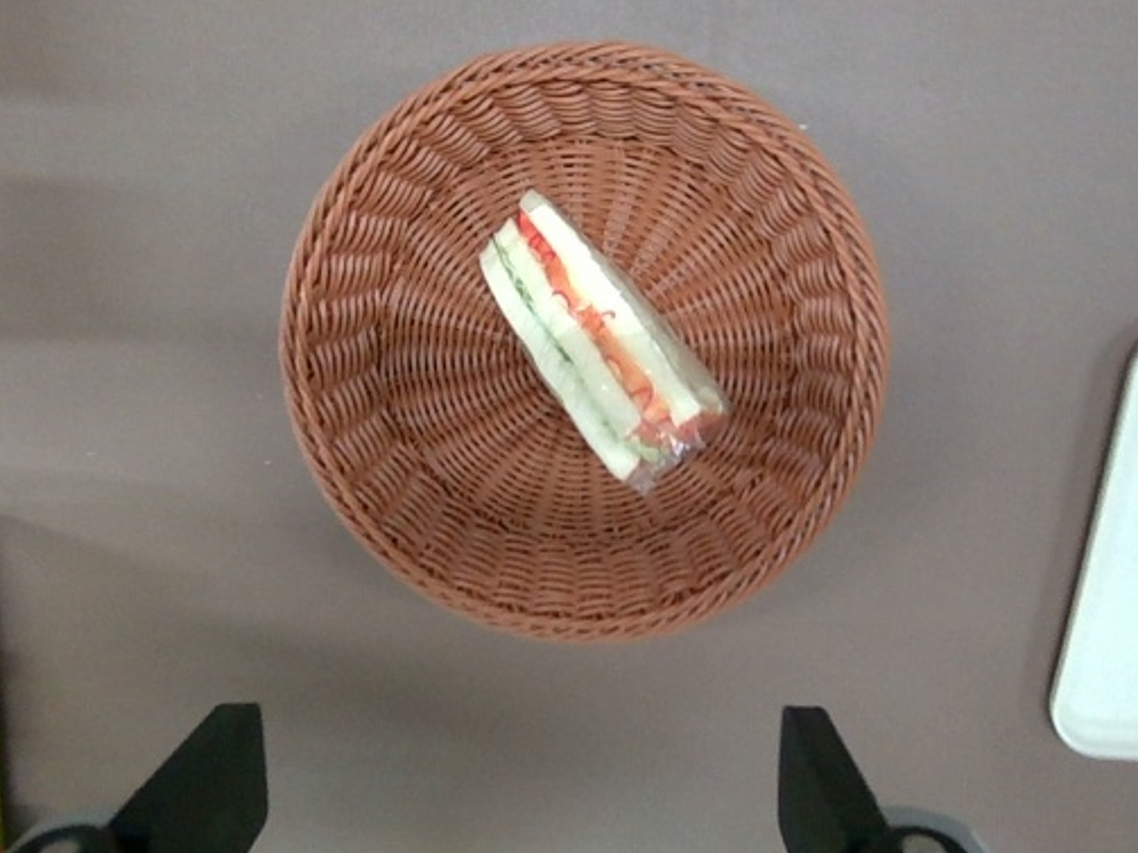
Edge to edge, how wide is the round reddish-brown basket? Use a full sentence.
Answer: The true width of the round reddish-brown basket is 28.9 cm.
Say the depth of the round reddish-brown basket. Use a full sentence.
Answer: The round reddish-brown basket is at a depth of 48.2 cm.
